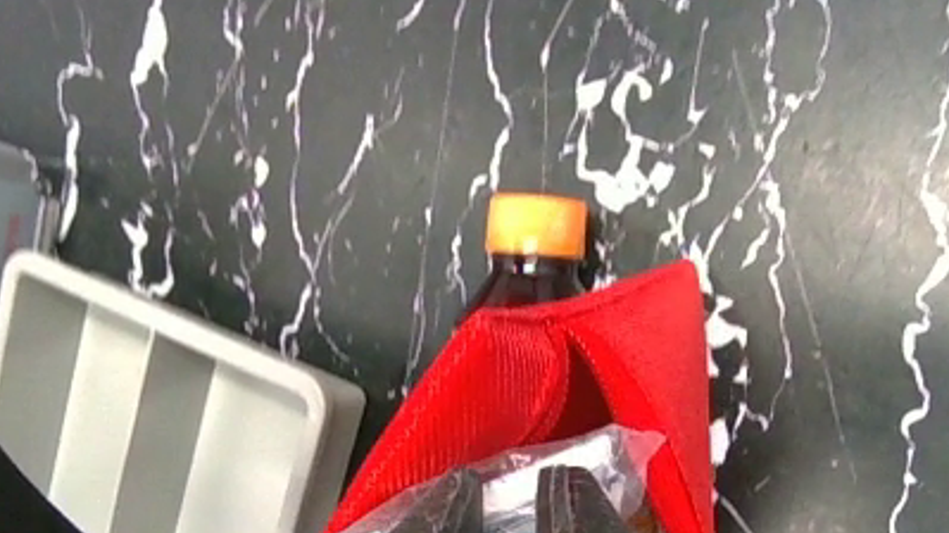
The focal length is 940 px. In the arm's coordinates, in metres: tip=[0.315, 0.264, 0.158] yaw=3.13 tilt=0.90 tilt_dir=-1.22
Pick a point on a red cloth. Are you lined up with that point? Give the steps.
Red cloth: at (533, 374)
Spot straight below the gripper: (507, 483)
Offset right in the image ≈ -0.003 m
Offset up in the image ≈ 0.017 m
Image right, in the arm's axes = (cos(yaw), sin(yaw)) = (cos(3.13), sin(3.13)) = (-1.000, 0.012)
Image up, in the arm's axes = (-sin(yaw), cos(yaw)) = (-0.012, -1.000)
Move = offset right × image right + offset up × image up = -0.003 × (-1.000, 0.012) + 0.017 × (-0.012, -1.000) = (0.003, -0.017) m
Goal = tip + move = (0.315, 0.264) + (0.003, -0.017) = (0.318, 0.247) m
Distance to move = √(0.003² + (-0.017)²) = 0.017 m
Lined up (within 0.02 m)? 0.017 < 0.02, so yes
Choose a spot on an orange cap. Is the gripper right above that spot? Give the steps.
Orange cap: at (526, 224)
Spot straight below the gripper: (507, 483)
Offset right in the image ≈ -0.045 m, after correcting for the viewing angle (in raw pixels, the point is right of the landing spot)
Offset up in the image ≈ 0.052 m
Image right, in the arm's axes = (cos(yaw), sin(yaw)) = (cos(3.13), sin(3.13)) = (-1.000, 0.012)
Image up, in the arm's axes = (-sin(yaw), cos(yaw)) = (-0.012, -1.000)
Move = offset right × image right + offset up × image up = -0.045 × (-1.000, 0.012) + 0.052 × (-0.012, -1.000) = (0.044, -0.053) m
Goal = tip + move = (0.315, 0.264) + (0.044, -0.053) = (0.359, 0.211) m
Distance to move = √(0.044² + (-0.053)²) = 0.069 m
Lined up (within 0.02 m)? 0.069 ≥ 0.02, so no
